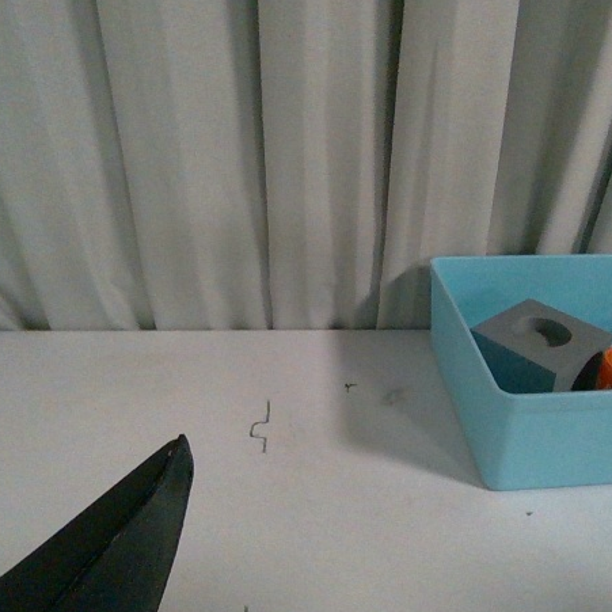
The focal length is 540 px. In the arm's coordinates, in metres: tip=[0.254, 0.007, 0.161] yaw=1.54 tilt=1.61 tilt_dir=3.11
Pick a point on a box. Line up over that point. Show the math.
Box: pixel (569, 432)
Spot straight below the gripper: below the image
Offset right in the image ~ 0.156 m
Offset up in the image ~ 0.232 m
Image right, in the arm's axes = (cos(yaw), sin(yaw)) = (cos(1.54), sin(1.54)) = (0.031, 1.000)
Image up, in the arm's axes = (-sin(yaw), cos(yaw)) = (-1.000, 0.031)
Move = offset right * image right + offset up * image up = 0.156 * (0.031, 1.000) + 0.232 * (-1.000, 0.031) = (-0.227, 0.163) m
Goal = tip + move = (0.254, 0.007) + (-0.227, 0.163) = (0.027, 0.170) m
Length of the move = sqrt((-0.227)**2 + 0.163**2) = 0.279 m
Lined up to begin with (within 0.02 m)? 0.279 >= 0.02, so no
